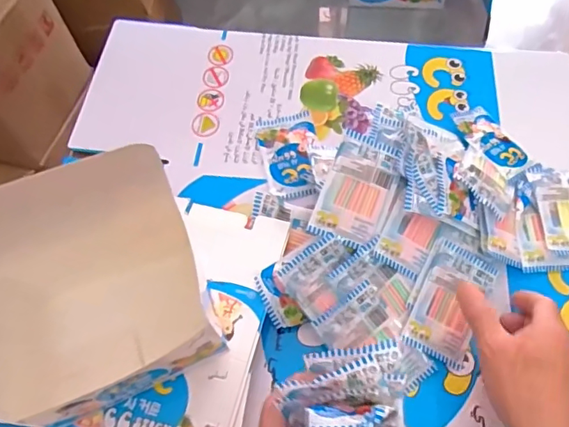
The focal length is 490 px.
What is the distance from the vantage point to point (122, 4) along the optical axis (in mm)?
1088

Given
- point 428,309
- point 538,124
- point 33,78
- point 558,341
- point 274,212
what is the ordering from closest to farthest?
point 558,341, point 428,309, point 274,212, point 538,124, point 33,78

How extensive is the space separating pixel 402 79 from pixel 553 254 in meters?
0.268

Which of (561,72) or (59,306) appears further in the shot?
(561,72)

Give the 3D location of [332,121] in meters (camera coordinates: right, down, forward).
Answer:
(0.056, -0.106, 0.568)

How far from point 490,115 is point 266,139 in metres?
0.263

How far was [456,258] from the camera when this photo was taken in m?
0.458

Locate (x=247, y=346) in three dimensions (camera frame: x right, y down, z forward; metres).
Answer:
(-0.031, 0.114, 0.431)

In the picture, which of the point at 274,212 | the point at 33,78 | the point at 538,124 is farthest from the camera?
the point at 33,78

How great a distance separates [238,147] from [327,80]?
0.142 m

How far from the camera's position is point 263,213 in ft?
1.617

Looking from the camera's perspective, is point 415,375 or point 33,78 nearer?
point 415,375

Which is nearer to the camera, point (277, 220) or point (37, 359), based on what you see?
point (37, 359)

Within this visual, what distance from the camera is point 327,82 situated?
59.5 centimetres

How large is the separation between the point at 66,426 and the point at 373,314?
0.266 m

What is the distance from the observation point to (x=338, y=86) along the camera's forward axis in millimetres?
591

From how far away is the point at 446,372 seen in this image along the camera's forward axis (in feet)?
1.437

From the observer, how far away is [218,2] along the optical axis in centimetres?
157.1

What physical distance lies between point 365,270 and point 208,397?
17.3cm

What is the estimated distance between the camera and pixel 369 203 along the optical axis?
454 millimetres

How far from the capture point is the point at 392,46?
2.026 ft

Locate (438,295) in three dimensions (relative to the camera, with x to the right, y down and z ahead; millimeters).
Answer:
(144, 76, 448)

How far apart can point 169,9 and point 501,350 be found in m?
1.292
